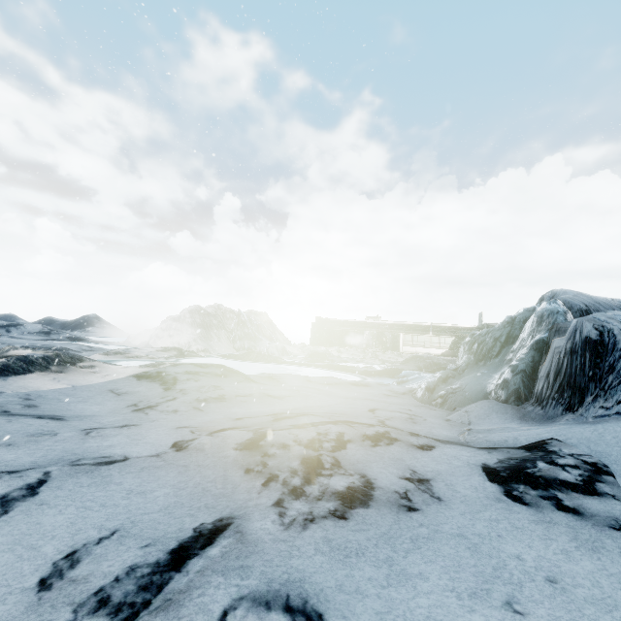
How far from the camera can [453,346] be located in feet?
140

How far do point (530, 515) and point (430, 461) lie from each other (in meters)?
1.55

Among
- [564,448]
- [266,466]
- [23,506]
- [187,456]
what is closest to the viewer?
[23,506]

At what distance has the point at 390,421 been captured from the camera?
27.0ft

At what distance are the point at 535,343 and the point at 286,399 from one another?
826cm

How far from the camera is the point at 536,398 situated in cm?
877

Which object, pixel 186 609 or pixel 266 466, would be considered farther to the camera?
pixel 266 466

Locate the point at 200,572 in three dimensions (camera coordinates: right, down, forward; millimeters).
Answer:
(-928, 2212, 2617)

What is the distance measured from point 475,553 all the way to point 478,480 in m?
1.59

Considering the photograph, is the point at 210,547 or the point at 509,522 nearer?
the point at 210,547

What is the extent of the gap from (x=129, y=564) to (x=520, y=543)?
392 centimetres

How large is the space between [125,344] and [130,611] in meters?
37.2

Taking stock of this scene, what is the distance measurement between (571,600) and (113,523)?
4427 mm

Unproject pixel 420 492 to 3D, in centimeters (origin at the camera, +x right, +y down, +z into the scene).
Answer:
(149, 246, 420)

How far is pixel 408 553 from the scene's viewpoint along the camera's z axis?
312cm

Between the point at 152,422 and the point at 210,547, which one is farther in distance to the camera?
the point at 152,422

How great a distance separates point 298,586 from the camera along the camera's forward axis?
2.55 meters

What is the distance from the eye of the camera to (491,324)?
4303 centimetres

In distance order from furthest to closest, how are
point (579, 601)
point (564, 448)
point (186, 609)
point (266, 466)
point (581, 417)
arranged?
1. point (581, 417)
2. point (564, 448)
3. point (266, 466)
4. point (579, 601)
5. point (186, 609)

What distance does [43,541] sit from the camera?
10.0ft

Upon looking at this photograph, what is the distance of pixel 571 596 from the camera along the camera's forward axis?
2.69 metres

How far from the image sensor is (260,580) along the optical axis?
101 inches

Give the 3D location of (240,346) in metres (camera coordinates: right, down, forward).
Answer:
(-8.18, 4.23, 36.12)
